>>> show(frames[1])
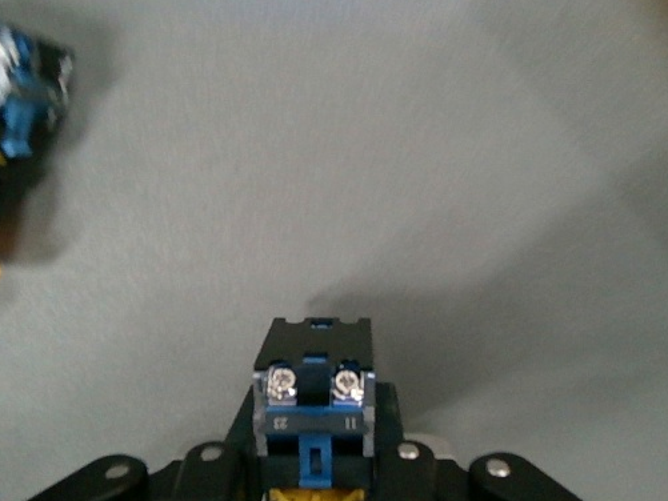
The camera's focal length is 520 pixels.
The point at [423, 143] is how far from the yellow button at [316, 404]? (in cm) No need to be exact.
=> Around 8 centimeters
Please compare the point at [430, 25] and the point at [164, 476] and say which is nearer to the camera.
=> The point at [164, 476]
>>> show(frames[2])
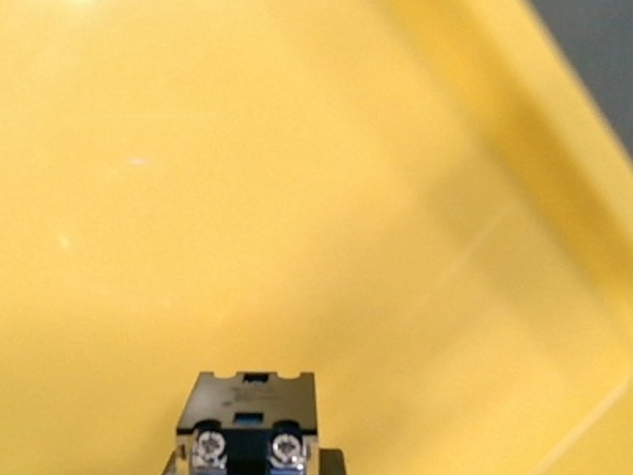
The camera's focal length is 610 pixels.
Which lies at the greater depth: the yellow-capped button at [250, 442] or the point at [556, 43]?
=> The point at [556, 43]
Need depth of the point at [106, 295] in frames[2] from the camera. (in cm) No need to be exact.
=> Around 19 centimeters
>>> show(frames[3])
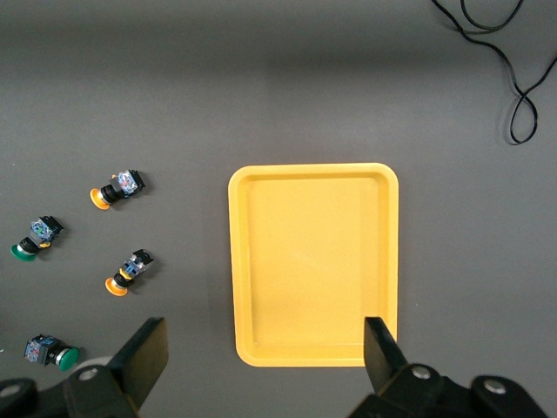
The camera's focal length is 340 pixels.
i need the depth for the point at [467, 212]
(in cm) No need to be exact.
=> Around 55 centimeters
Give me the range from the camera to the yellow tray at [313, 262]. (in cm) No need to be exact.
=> Around 57 centimeters
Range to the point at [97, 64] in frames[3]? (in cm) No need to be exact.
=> Around 55 centimeters
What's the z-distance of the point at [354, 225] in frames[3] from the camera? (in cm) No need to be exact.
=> Around 56 centimeters
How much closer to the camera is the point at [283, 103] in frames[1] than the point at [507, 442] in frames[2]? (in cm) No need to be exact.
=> 9 centimeters
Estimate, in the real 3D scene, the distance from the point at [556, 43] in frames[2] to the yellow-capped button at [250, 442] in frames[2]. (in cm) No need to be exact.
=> Around 18 centimeters
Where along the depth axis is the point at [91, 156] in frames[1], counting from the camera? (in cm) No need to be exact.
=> Around 16 centimeters
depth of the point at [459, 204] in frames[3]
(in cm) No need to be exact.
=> Around 55 centimeters
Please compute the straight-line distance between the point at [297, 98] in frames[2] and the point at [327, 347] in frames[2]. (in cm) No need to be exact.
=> Around 9 centimeters
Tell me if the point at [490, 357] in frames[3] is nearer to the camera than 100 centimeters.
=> Yep
